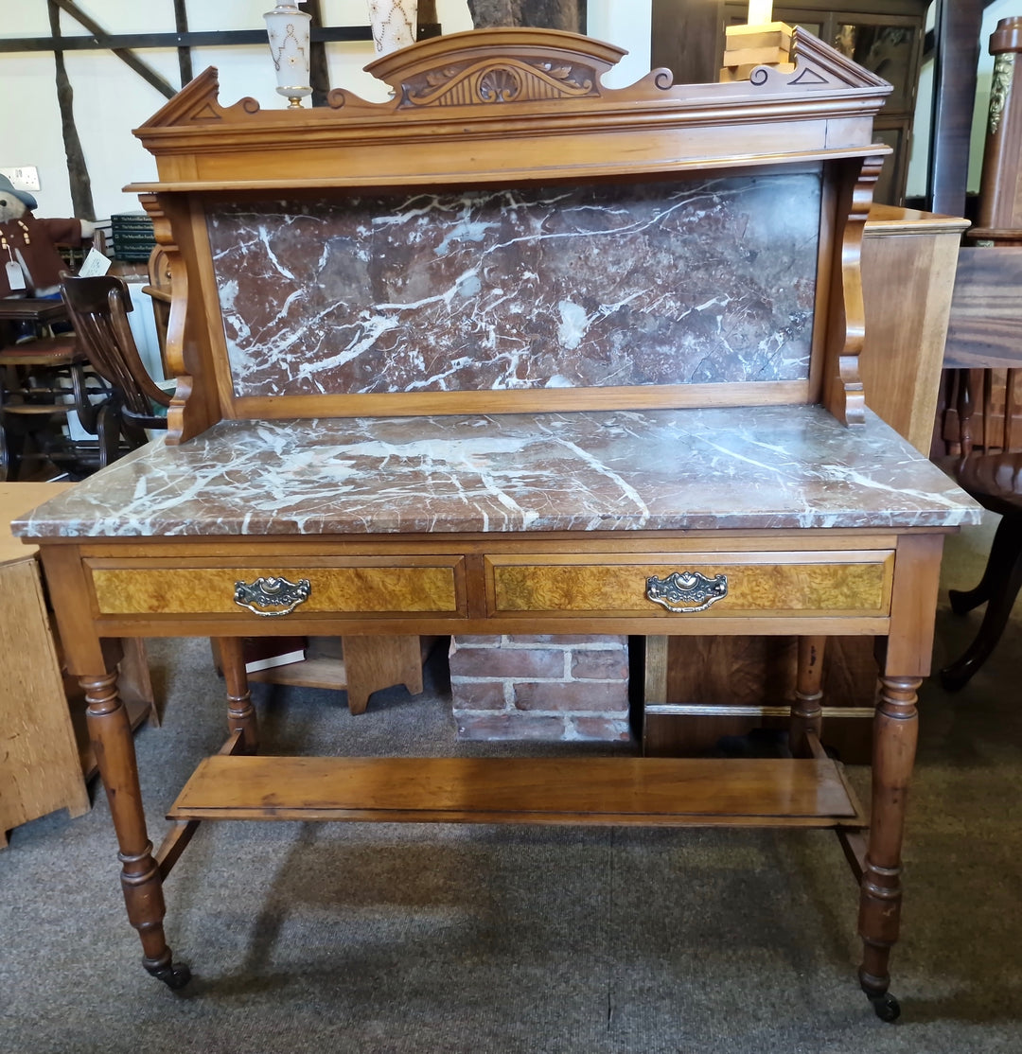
how long is the thing, the red marble splashback seen at (520, 285)
In centimetres, please.
Taking its longest dimension, the red marble splashback seen at (520, 285) measures about 79cm.

Can u tell how long the burr walnut drawer front seen at (692, 585) is
In centimetres, please.
At full length, the burr walnut drawer front seen at (692, 585) measures close to 44cm.

From the marble top seen at (514, 480), how far is the red marble splashback seen at (520, 285)? In centimetres, please.
The distance separating the marble top seen at (514, 480) and the red marble splashback seen at (520, 285) is roughly 37cm.

How do the lower wooden shelf seen at (521, 792) and the marble top seen at (514, 480) compare, which is closer to the camera?
Measured from the camera, the closer of the lower wooden shelf seen at (521, 792) and the marble top seen at (514, 480) is the marble top.

What's nearer the camera in this picture, the red marble splashback seen at (520, 285) or the burr walnut drawer front seen at (692, 585)?
Between the red marble splashback seen at (520, 285) and the burr walnut drawer front seen at (692, 585), the one that comes first in depth is the burr walnut drawer front.

what length is the lower wooden shelf seen at (521, 792)
In centimetres, please.
The span of the lower wooden shelf seen at (521, 792) along its longest direction is 88cm.

Measure the marble top seen at (514, 480) for me, longest side. In centimetres, please.
The estimate for the length of the marble top seen at (514, 480) is 105cm.

